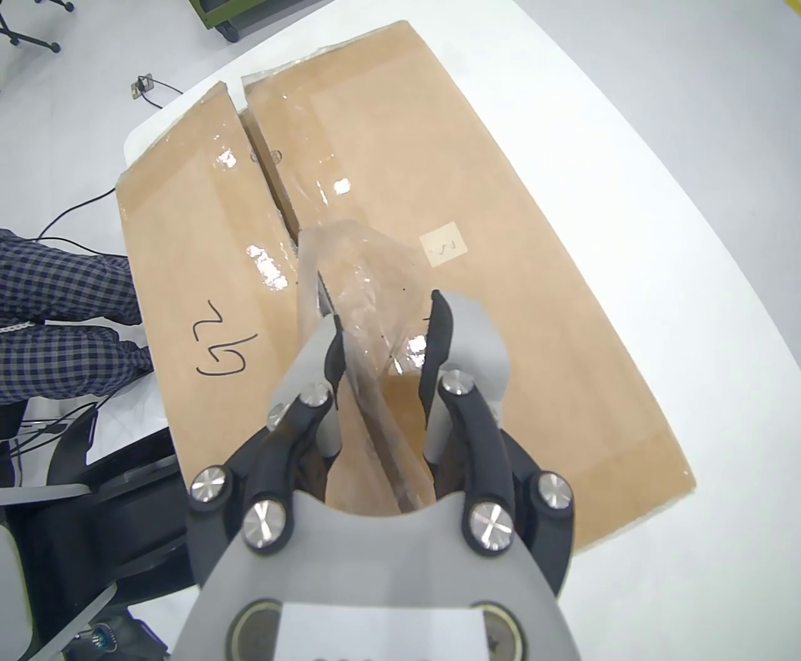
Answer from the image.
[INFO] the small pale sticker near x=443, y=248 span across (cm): 2.1
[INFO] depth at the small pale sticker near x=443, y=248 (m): 0.153
